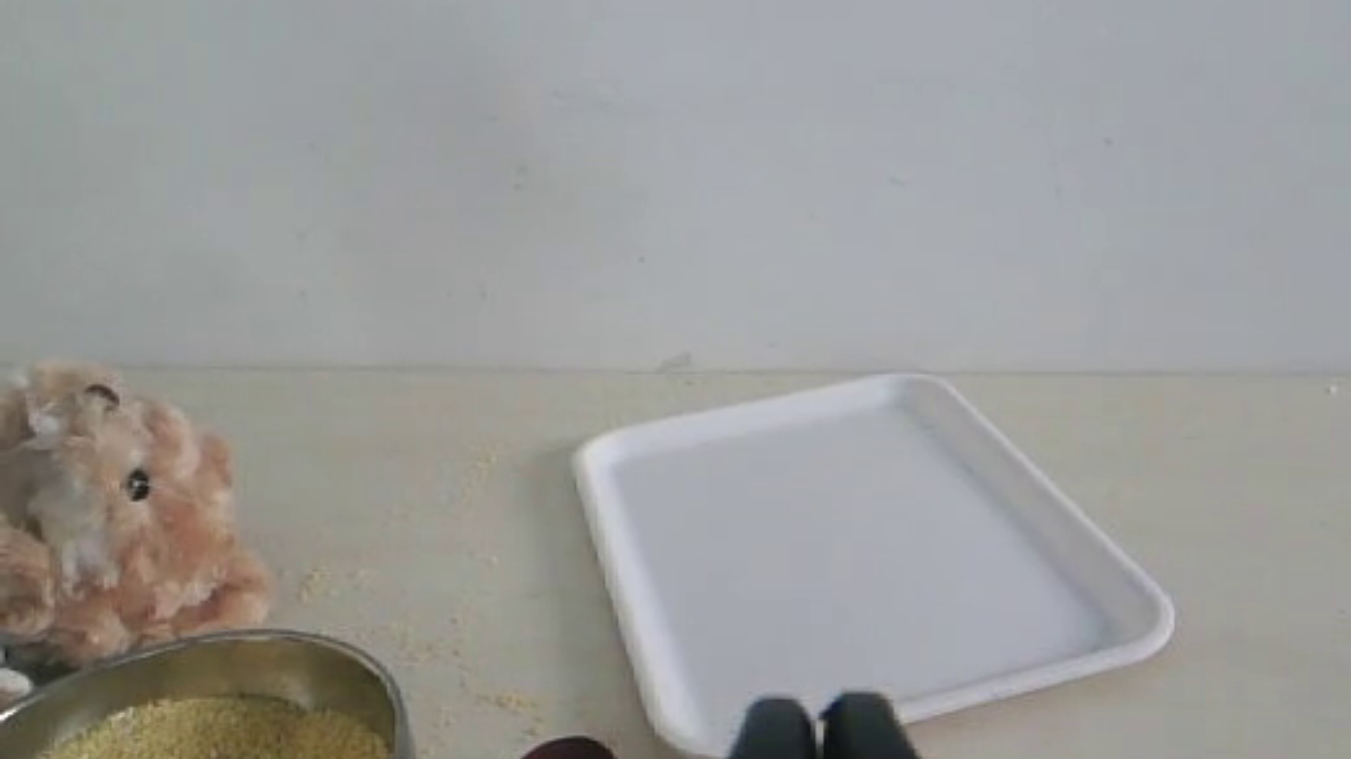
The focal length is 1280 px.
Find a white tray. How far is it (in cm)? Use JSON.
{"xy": [817, 544], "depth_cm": 54.9}
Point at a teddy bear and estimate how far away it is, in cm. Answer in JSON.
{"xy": [123, 557], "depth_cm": 43.5}
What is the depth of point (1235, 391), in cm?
65.9
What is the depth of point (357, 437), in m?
0.673
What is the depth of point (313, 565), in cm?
56.1
